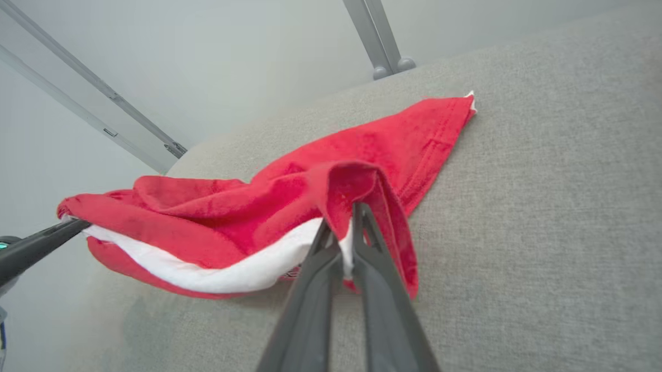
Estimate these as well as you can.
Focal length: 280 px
Q: Give me the depth of the spot at pixel (74,80). Report lengths in inches. No need to be exact.
A: 40 inches
Q: Can you tell how far the spot at pixel (475,110) is from the camera in inches? No need to be exact.
A: 9 inches
Q: Which has the larger distance to the camera, the spot at pixel (158,5) or the spot at pixel (504,49)?
A: The spot at pixel (158,5)
Q: What distance separates the spot at pixel (157,228) from the camera in inches? No need to be exact.
A: 8 inches
Q: How far back from the lens is the spot at pixel (529,287) in inches? No need to be exact.
A: 6 inches
Q: camera to the spot at pixel (136,296) distance pls
Report lengths in inches. No need to be exact.
A: 14 inches
